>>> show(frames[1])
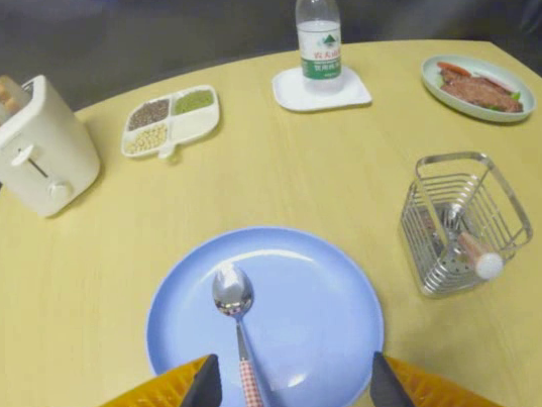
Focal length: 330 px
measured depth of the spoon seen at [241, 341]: 9.9 inches
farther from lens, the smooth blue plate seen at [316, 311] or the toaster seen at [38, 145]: the toaster
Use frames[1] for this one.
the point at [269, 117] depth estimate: 18.6 inches
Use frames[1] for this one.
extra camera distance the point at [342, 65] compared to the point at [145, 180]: 5.0 inches
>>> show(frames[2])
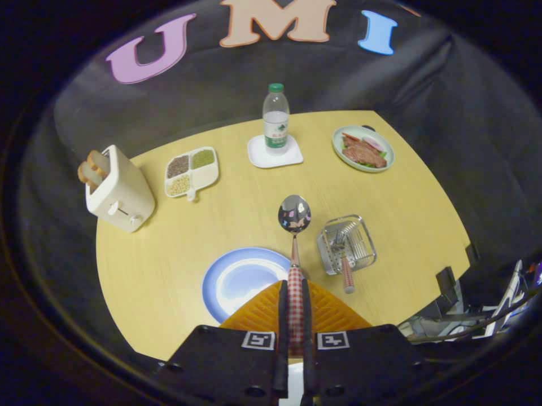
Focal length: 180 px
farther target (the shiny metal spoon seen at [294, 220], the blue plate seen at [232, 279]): the blue plate
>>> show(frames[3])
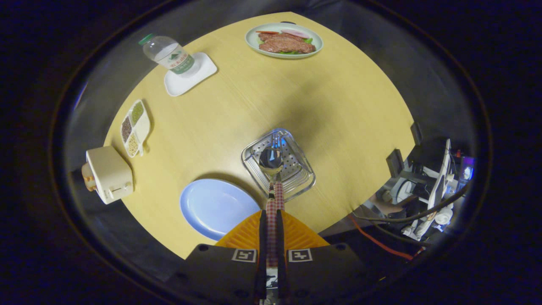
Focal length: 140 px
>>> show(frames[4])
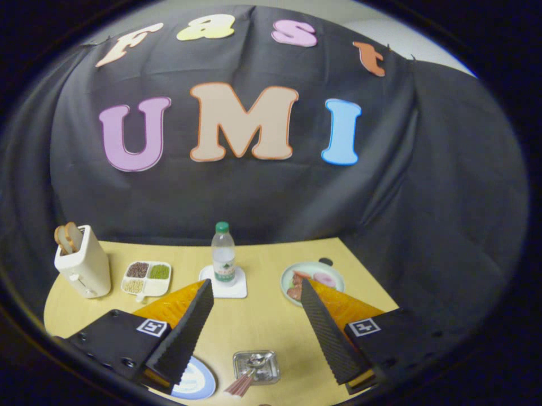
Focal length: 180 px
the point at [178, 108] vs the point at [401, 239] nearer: the point at [178, 108]
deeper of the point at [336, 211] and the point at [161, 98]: the point at [336, 211]
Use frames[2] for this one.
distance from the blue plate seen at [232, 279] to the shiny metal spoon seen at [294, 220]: 9.0 inches
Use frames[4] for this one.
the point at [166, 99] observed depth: 17.7 inches
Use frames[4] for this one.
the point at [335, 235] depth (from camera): 32.1 inches
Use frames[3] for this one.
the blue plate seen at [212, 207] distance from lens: 11.3 inches
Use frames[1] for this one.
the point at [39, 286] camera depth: 13.2 inches
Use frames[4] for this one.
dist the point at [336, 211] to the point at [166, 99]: 32.7 inches
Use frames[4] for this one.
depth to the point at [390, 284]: 29.5 inches
